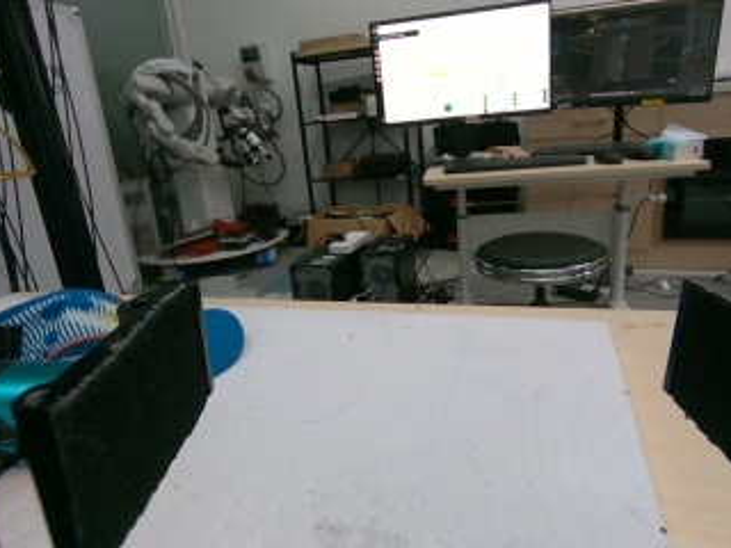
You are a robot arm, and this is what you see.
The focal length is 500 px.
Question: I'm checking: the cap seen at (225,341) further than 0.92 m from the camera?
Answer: no

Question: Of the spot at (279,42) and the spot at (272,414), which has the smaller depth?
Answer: the spot at (272,414)

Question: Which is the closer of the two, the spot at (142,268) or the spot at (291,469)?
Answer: the spot at (291,469)

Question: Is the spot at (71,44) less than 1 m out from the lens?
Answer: no

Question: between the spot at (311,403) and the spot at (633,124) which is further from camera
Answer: the spot at (633,124)

